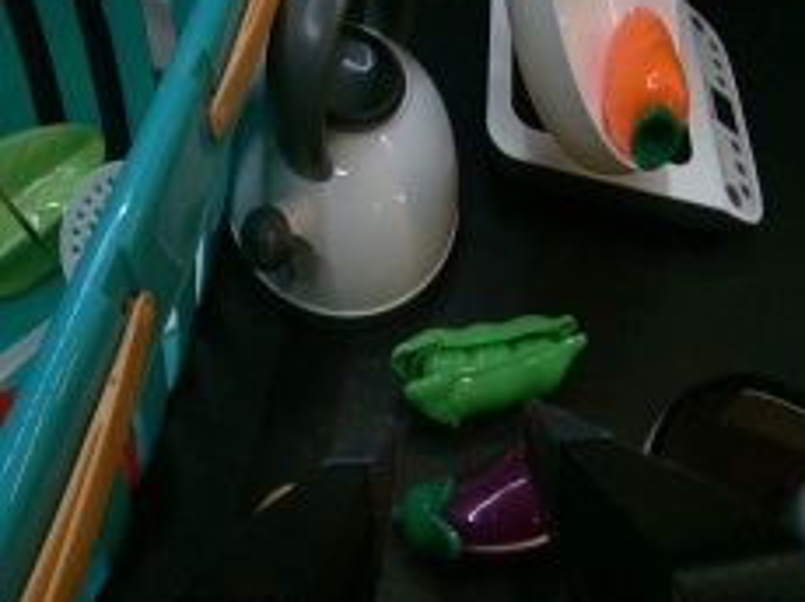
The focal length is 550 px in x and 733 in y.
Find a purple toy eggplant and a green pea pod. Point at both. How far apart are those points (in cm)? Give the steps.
Purple toy eggplant: pixel (495, 512), depth ≈ 22.5 cm
Green pea pod: pixel (449, 376), depth ≈ 25.3 cm
Gap across the image ≈ 4.5 cm
Depth gap = 25.3 − 22.5 = 2.8 cm
Total distance = √(gap across the image² + depth gap²) = √(4.5² + 2.8²) = 5.3 cm
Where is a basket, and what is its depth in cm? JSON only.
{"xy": [145, 22], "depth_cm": 23.2}
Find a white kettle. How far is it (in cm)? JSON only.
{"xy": [344, 201], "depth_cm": 24.7}
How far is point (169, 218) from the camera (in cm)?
14.4
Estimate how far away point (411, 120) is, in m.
0.261
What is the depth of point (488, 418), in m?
0.272
